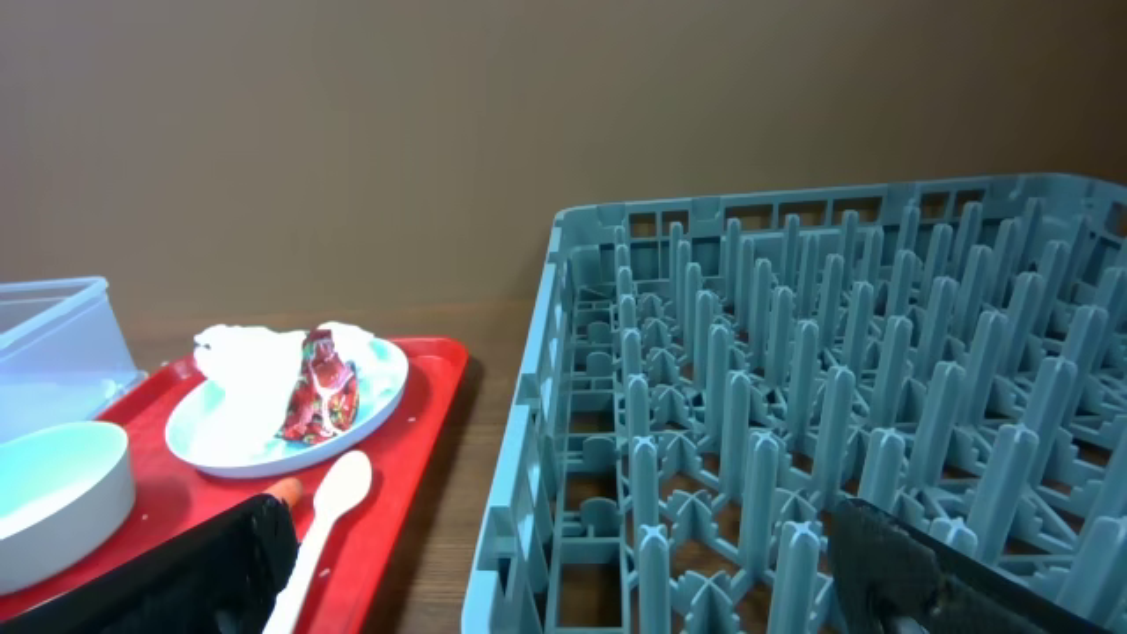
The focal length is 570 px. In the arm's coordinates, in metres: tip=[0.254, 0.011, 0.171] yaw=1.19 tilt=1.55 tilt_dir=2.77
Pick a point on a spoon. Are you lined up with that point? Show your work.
Spoon: at (321, 513)
Going straight down, the gripper lands: below the image
Offset right in the image ~ -0.164 m
Offset up in the image ~ 0.191 m
Image right, in the arm's axes = (cos(yaw), sin(yaw)) = (cos(1.19), sin(1.19)) = (0.372, 0.928)
Image up, in the arm's axes = (-sin(yaw), cos(yaw)) = (-0.928, 0.372)
Move = offset right * image right + offset up * image up = -0.164 * (0.372, 0.928) + 0.191 * (-0.928, 0.372) = (-0.238, -0.081) m
New position = tip + move = (0.254, 0.011) + (-0.238, -0.081) = (0.016, -0.070) m
Distance to move = sqrt((-0.238)**2 + (-0.081)**2) = 0.251 m
Lined up (within 0.02 m)? 0.251 >= 0.02, so no
